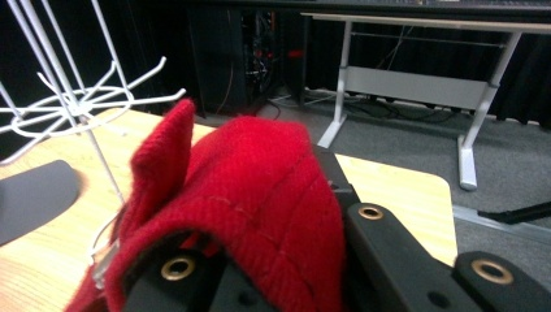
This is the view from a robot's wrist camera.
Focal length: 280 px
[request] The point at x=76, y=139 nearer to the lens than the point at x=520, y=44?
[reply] yes
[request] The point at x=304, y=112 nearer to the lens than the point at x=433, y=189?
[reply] no
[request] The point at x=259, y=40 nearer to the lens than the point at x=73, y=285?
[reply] no
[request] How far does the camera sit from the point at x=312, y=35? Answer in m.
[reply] 2.09 meters
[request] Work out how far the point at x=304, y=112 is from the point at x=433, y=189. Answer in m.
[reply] 1.61 meters
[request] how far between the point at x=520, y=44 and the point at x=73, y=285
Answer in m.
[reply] 2.23 meters
